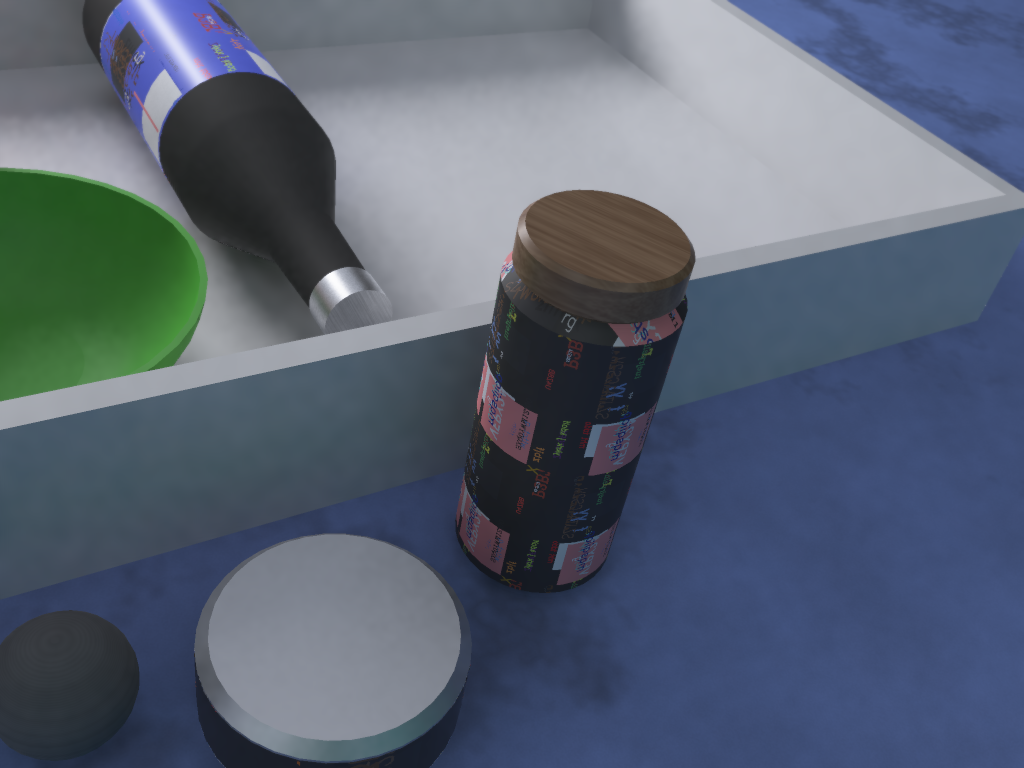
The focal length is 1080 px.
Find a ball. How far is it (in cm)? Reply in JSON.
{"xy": [65, 685], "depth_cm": 29.9}
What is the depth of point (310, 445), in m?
0.390
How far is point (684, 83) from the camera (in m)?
0.746
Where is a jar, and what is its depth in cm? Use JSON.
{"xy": [570, 385], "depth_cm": 33.0}
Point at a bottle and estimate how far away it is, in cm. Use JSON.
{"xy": [235, 146], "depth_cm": 47.9}
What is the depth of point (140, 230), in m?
0.469
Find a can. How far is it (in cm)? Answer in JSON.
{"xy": [331, 658], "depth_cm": 32.4}
